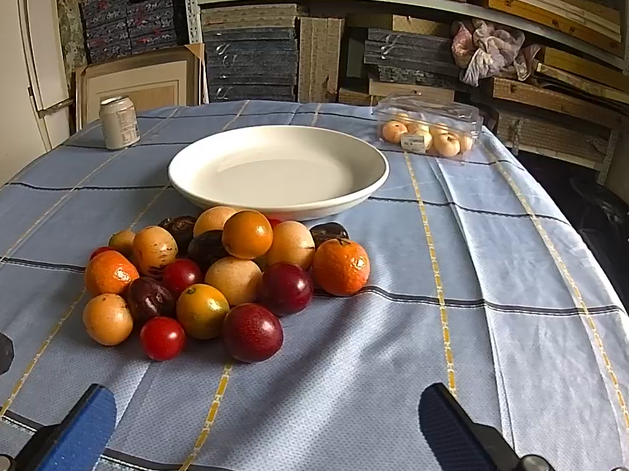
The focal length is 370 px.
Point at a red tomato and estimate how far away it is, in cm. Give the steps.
Position in the image: (163, 335)
Edges: (162, 316), (162, 360)
Apparent span = 360 − 316 = 44 px
Actual span ≈ 3.0 cm
Depth = focal length × actual span ÷ apparent span = 370 × 3.0 ÷ 44 = 25.2 cm
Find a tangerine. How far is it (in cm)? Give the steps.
Position in the image: (340, 265)
Edges: (312, 267), (370, 267)
Apparent span = 370 − 312 = 58 px
Actual span ≈ 4.5 cm
Depth = focal length × actual span ÷ apparent span = 370 × 4.5 ÷ 58 = 28.7 cm
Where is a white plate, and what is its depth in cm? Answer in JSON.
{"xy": [290, 172], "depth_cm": 45.2}
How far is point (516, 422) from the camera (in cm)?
19.1
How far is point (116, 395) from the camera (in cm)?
22.9
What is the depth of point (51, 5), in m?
1.097
